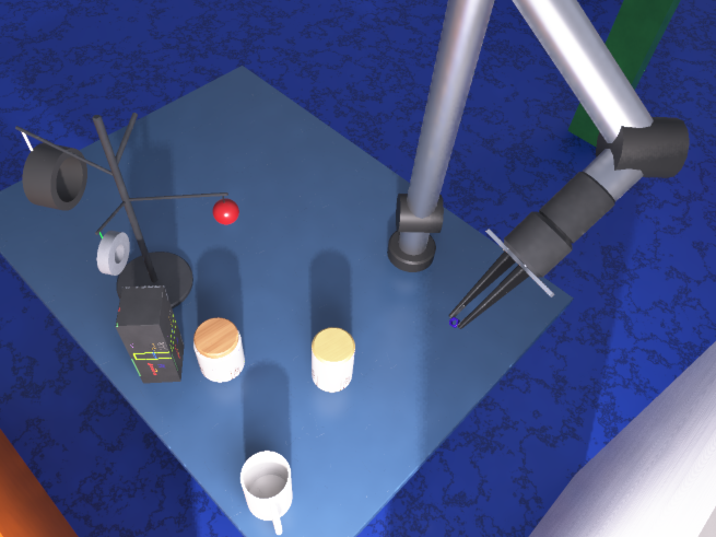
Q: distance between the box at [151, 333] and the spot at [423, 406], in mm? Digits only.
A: 487
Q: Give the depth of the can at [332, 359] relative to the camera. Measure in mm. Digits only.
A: 1024
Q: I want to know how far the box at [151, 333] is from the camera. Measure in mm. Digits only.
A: 961
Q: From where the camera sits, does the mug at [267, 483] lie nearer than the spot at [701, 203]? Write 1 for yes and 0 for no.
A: 1
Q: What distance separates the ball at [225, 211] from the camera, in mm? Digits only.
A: 980
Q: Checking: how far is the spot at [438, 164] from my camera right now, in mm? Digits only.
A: 1036
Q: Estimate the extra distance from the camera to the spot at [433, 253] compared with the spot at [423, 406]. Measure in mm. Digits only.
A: 168
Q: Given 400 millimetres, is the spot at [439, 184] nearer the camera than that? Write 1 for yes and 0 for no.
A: 0
